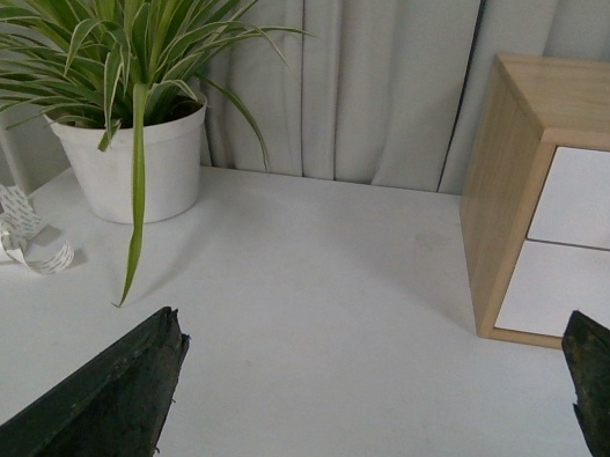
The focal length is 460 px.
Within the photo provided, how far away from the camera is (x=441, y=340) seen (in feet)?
1.407

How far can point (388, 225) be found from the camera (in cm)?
60.6

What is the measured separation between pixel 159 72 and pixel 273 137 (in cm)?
21.7

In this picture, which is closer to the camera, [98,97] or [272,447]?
[272,447]

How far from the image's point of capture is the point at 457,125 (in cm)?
60.7

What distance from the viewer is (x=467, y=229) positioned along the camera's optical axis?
564mm

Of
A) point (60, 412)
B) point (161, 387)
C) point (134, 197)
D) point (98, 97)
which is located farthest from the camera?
point (98, 97)

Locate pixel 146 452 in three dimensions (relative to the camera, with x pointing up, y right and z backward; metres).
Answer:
(-0.042, -0.029, -0.086)

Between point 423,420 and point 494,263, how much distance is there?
0.150m

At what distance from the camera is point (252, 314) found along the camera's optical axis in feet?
1.498

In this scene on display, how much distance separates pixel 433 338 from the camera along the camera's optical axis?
43.2 centimetres

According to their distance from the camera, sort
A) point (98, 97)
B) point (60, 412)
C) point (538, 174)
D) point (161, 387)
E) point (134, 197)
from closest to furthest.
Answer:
point (60, 412) < point (161, 387) < point (538, 174) < point (134, 197) < point (98, 97)

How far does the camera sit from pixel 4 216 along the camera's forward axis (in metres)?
0.560

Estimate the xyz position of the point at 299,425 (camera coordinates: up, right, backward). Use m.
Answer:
(-0.152, -0.004, -0.353)

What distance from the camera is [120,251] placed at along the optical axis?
53.2 cm

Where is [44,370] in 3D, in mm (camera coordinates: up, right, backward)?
(-120, -219, -392)

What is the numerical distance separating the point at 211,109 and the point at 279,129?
0.104 meters

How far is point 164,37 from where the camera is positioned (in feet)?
1.607

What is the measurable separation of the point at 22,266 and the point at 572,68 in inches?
24.75

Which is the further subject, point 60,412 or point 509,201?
point 509,201

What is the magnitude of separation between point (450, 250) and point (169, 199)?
353mm

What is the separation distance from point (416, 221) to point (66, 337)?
427 mm

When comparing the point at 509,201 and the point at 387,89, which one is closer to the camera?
the point at 509,201
